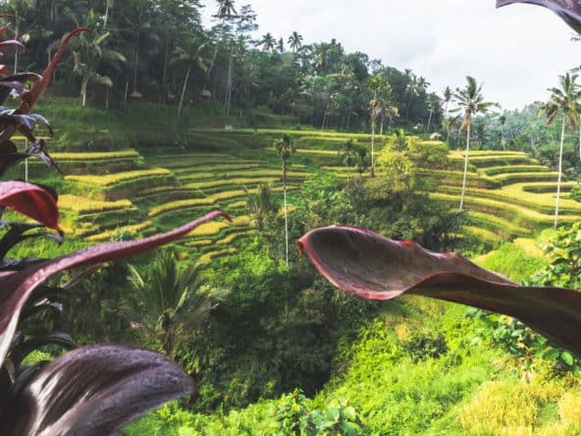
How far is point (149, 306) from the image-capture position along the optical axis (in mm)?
9561

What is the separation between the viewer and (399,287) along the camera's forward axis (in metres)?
0.33

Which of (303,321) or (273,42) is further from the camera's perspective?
(273,42)

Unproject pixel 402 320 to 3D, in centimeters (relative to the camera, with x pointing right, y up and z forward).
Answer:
(242, -219, 1216)

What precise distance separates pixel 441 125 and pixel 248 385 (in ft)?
74.1

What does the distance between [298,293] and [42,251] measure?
233 inches

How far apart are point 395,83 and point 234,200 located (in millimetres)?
15742

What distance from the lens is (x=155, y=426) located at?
7.35 meters

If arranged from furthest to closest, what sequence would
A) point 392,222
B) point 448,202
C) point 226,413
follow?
point 448,202 → point 392,222 → point 226,413

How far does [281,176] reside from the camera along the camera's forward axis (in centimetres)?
1883

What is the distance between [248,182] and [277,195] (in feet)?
4.09

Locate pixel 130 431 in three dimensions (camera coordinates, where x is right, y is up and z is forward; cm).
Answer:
(-214, -278, 720)

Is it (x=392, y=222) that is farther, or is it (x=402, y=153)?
(x=402, y=153)

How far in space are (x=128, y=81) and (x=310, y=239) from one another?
20130mm

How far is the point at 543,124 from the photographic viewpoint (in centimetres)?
3271

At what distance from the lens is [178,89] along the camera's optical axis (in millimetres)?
20377

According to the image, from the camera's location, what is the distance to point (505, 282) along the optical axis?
35 centimetres

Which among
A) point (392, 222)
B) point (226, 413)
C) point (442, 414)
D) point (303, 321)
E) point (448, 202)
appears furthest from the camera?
point (448, 202)

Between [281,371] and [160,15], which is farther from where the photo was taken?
[160,15]

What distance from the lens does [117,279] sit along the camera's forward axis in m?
11.3

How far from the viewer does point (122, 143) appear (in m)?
16.8

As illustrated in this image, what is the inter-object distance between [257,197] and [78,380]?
48.8 ft

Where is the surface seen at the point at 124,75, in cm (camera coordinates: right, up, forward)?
(-612, 524, 1859)
